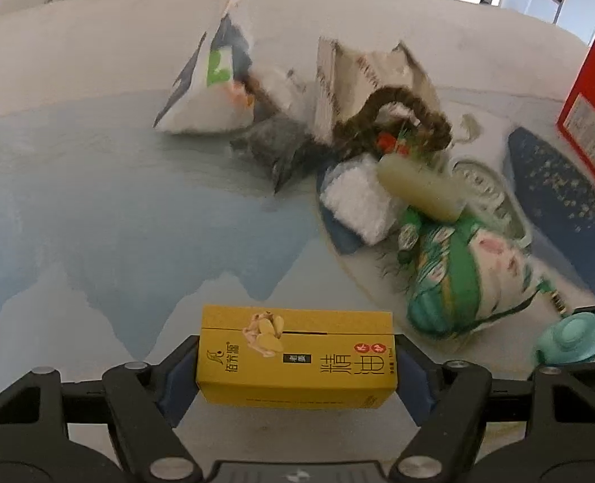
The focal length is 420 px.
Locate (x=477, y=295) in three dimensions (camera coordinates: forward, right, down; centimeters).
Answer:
(17.1, 7.8, 2.3)

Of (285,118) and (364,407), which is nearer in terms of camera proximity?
(364,407)

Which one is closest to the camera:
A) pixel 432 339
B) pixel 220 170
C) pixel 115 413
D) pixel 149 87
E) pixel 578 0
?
pixel 115 413

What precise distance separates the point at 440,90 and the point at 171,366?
0.338 metres

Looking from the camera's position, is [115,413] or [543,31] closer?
[115,413]

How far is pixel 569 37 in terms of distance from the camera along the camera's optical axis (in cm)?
54.0

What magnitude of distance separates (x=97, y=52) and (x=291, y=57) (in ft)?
0.647

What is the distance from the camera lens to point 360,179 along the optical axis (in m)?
0.234

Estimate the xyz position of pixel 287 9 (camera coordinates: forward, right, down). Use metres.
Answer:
(0.439, -0.011, -0.268)

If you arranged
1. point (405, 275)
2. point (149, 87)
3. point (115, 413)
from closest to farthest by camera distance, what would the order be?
point (115, 413) → point (405, 275) → point (149, 87)

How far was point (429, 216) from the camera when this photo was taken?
217mm

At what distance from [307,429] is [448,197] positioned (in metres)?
0.131

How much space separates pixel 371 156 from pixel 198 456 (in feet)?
0.619

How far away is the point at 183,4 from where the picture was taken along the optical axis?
440 millimetres

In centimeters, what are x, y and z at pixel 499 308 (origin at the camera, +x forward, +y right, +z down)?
(17.3, 9.0, 3.0)

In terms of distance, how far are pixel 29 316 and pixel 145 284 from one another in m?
0.068

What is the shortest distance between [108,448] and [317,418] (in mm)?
92

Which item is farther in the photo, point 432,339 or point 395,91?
point 395,91

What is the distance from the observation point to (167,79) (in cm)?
33.0

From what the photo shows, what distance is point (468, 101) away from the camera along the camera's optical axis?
344mm

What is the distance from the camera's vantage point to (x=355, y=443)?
16.6 cm

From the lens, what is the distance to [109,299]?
20.0cm

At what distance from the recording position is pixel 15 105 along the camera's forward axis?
0.997 feet
